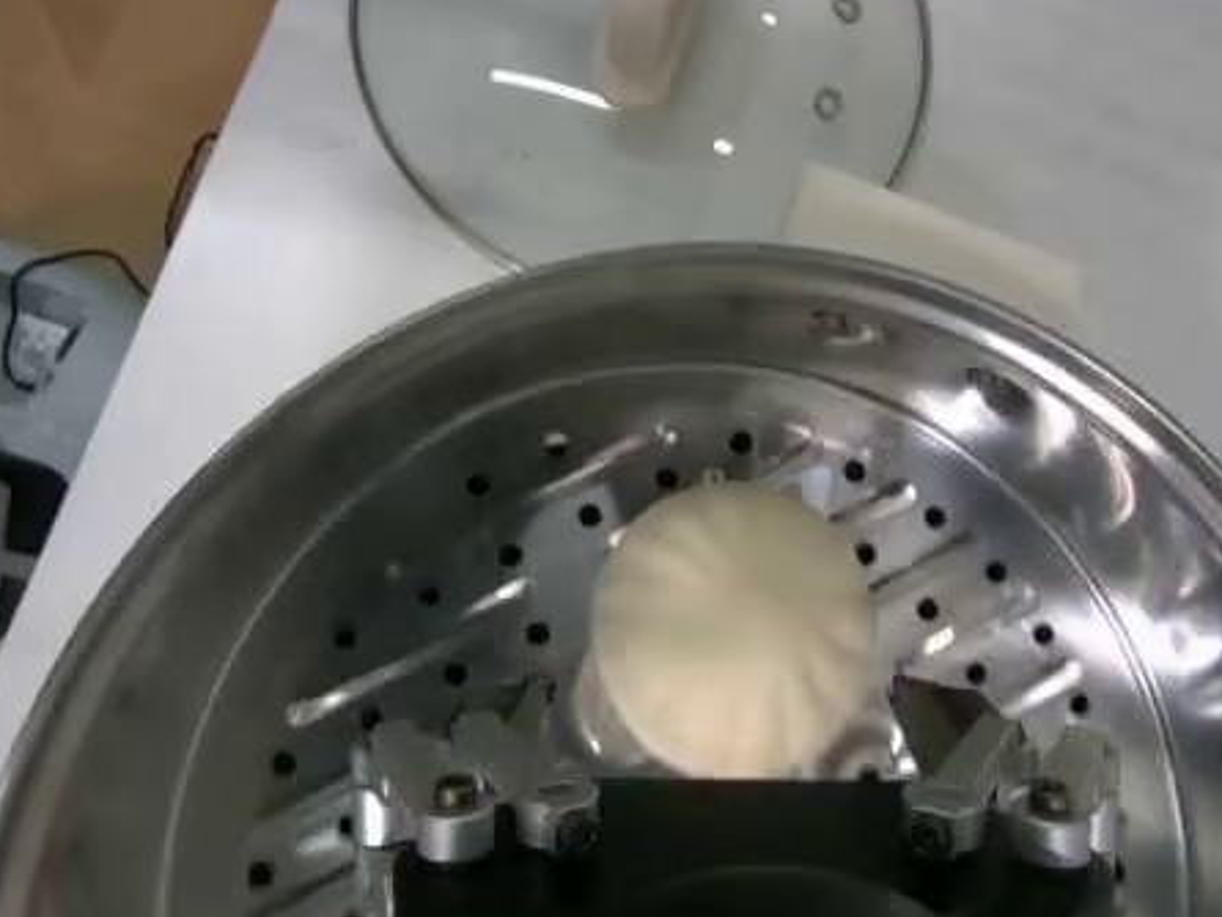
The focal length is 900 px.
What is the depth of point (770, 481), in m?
0.267
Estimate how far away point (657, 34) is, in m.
0.378
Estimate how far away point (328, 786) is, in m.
0.241
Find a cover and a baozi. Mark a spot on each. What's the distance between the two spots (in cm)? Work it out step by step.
Cover: pixel (643, 83), depth ≈ 40.5 cm
Baozi: pixel (726, 630), depth ≈ 21.2 cm
Offset across the image ≈ 21.6 cm
Depth offset = 40.5 - 21.2 = 19.3 cm
Total distance = √(offset across the image² + depth offset²) = √(21.6² + 19.3²) = 29.0 cm
